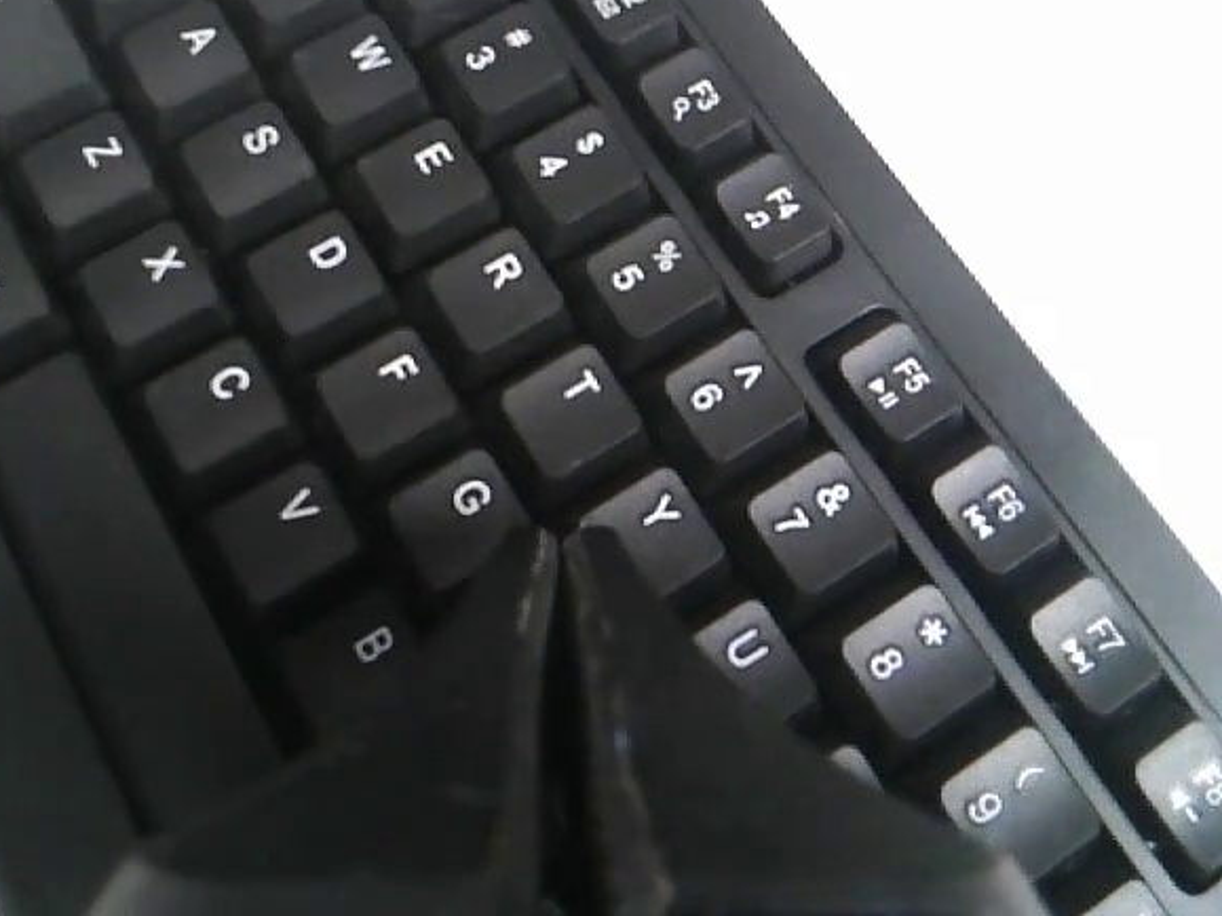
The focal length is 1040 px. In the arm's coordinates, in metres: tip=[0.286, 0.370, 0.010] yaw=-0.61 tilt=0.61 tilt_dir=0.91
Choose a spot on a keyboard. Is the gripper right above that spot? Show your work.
Keyboard: pixel (338, 241)
Where the gripper would land: (557, 657)
Offset right in the image ~ -0.029 m
Offset up in the image ~ 0.052 m
Image right, in the arm's axes = (cos(yaw), sin(yaw)) = (cos(-0.61), sin(-0.61)) = (0.820, -0.573)
Image up, in the arm's axes = (-sin(yaw), cos(yaw)) = (0.573, 0.820)
Move = offset right * image right + offset up * image up = -0.029 * (0.820, -0.573) + 0.052 * (0.573, 0.820) = (0.006, 0.059) m
New position = tip + move = (0.286, 0.370) + (0.006, 0.059) = (0.292, 0.429) m
Distance to move = sqrt(0.006**2 + 0.059**2) = 0.059 m
Lined up (within 0.02 m)? 0.059 >= 0.02, so no
